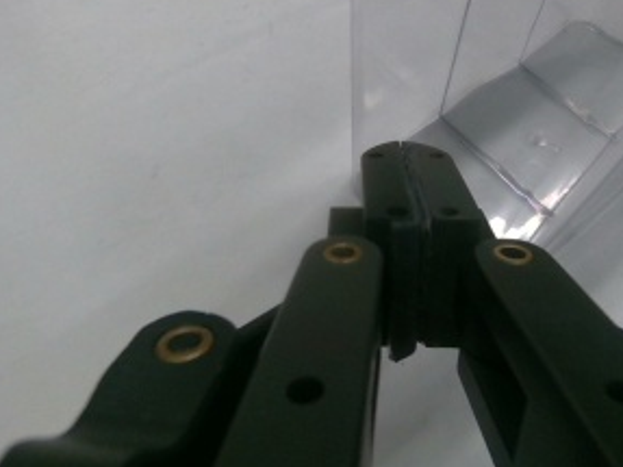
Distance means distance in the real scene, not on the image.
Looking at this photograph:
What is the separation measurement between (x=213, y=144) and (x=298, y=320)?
0.107m

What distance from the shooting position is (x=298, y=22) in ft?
0.606

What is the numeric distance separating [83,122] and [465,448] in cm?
15.6

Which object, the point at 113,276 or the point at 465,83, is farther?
the point at 465,83

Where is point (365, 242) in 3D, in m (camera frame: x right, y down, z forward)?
(0.010, 0.002, 0.084)

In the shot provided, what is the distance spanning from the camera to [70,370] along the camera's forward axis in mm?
130

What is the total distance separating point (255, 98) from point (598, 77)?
132 millimetres

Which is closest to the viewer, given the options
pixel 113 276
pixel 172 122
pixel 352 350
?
pixel 352 350

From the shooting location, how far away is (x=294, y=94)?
16.8 centimetres

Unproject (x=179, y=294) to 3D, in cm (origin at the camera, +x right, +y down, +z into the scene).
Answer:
(-3.6, 1.7, 13.8)

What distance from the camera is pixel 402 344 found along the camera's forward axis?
0.090 metres

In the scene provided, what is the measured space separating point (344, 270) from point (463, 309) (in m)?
0.025

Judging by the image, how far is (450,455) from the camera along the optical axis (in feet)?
0.372

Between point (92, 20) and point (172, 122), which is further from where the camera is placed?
point (92, 20)

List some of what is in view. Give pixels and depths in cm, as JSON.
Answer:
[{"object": "box", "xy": [561, 87], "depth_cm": 17.0}]

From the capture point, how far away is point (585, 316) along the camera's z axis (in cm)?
6.3

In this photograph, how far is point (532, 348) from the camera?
58mm

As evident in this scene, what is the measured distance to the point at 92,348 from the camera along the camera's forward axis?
13.2 centimetres
